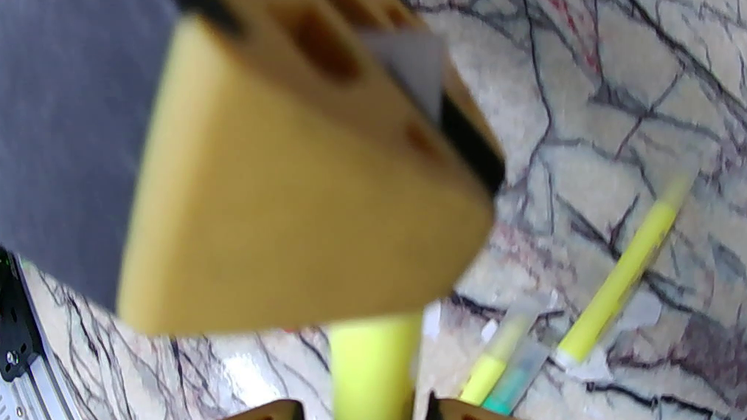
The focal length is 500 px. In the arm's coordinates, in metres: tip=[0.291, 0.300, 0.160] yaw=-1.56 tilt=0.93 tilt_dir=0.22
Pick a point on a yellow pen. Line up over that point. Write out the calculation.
Yellow pen: pixel (377, 366)
Spot straight below the gripper: (381, 382)
Error right in the picture ≈ 0.004 m
Error up in the picture ≈ 0.004 m
Picture right, in the arm's axes = (cos(yaw), sin(yaw)) = (cos(-1.56), sin(-1.56)) = (0.011, -1.000)
Picture up, in the arm's axes = (-sin(yaw), cos(yaw)) = (1.000, 0.011)
Move = error right · picture right + error up · picture up = 0.004 · (0.011, -1.000) + 0.004 · (1.000, 0.011) = (0.004, -0.004) m
Target = tip + move = (0.291, 0.300) + (0.004, -0.004) = (0.295, 0.296) m
Length of the move = √(0.004² + (-0.004)²) = 0.006 m
Lined up already (within 0.02 m)? 0.006 < 0.02, so yes
